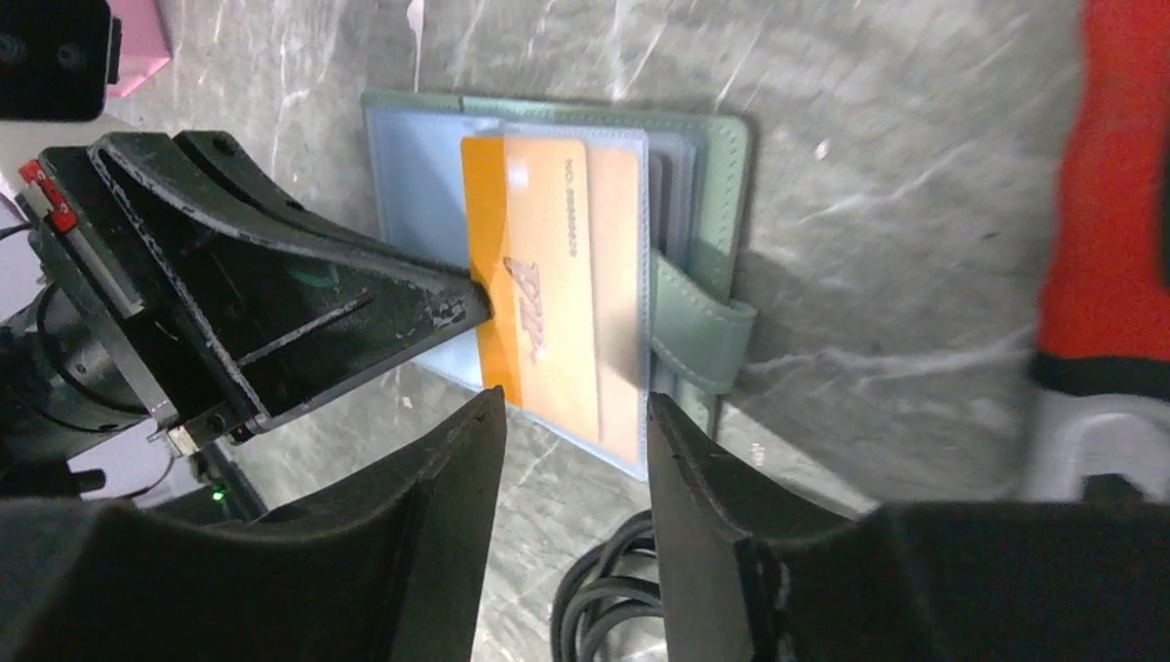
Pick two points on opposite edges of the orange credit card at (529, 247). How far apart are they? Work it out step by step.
True size ≈ 8.5 cm
Endpoints: (524, 139), (537, 415)
Apparent size = √((537 − 524)² + (415 − 139)²) = 276 px
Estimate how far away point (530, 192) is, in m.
0.165
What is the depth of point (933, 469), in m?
0.124
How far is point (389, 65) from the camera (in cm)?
21.9
